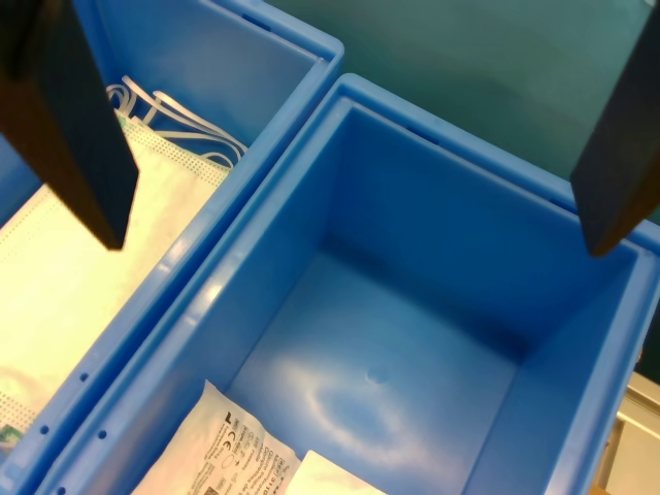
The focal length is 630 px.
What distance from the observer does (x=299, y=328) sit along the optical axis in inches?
13.01

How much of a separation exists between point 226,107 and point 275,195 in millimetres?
123

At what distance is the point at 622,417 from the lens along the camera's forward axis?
332 mm

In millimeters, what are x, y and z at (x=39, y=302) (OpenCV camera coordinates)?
(-145, 28, 318)

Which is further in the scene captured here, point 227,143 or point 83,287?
point 227,143

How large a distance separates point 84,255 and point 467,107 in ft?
0.730

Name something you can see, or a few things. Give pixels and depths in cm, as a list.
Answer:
- packet (232, 449): 28.1 cm

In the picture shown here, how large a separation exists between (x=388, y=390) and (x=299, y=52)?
168 millimetres

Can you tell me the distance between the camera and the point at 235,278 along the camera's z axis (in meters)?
0.231

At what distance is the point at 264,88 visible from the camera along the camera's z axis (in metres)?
0.315

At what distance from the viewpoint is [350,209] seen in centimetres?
32.2

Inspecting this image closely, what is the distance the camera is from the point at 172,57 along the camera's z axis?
13.11 inches

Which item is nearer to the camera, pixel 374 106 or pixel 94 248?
pixel 374 106

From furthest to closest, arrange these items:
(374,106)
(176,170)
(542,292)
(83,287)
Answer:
(176,170), (83,287), (542,292), (374,106)

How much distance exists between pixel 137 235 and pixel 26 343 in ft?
0.243

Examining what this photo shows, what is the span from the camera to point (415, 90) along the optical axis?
36.8cm

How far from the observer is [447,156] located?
25.2 cm

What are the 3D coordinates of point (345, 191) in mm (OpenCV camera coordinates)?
(6, -27, 311)
